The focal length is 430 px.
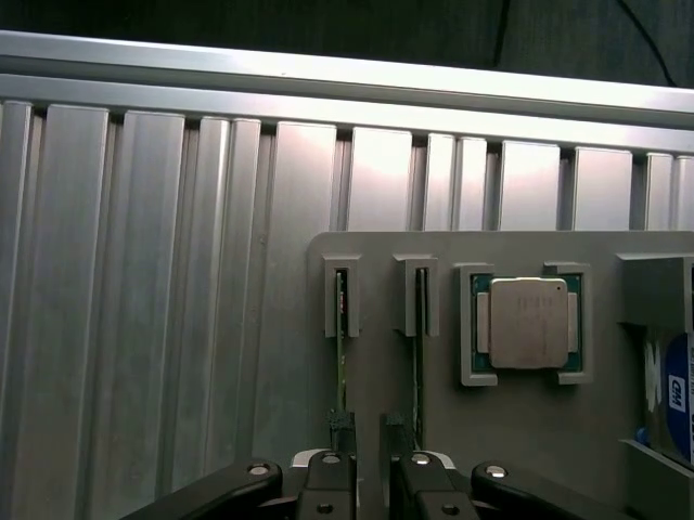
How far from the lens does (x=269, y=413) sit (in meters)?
0.216

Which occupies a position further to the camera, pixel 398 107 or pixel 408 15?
pixel 408 15

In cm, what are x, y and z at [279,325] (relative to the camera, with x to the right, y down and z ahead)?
(-3.4, 3.1, 21.8)

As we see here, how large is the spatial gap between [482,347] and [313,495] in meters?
0.134

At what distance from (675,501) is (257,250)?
22.3 cm

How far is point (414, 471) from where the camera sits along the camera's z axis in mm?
102

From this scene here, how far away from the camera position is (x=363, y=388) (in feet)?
0.695

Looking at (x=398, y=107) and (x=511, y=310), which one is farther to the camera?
(x=398, y=107)

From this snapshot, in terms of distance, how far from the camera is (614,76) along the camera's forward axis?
1109 mm

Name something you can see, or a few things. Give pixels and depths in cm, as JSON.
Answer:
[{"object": "processor chip", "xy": [526, 323], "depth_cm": 20.1}]

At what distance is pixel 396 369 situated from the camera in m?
0.213

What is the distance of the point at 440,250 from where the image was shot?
21.6 centimetres

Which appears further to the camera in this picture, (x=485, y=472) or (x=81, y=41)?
(x=81, y=41)

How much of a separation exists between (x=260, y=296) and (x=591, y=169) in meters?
0.188

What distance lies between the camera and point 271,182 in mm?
223

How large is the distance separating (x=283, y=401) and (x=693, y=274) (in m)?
0.195

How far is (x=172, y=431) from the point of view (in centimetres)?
21.7

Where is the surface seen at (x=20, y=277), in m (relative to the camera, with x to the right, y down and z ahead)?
(-0.167, 0.007, 0.216)
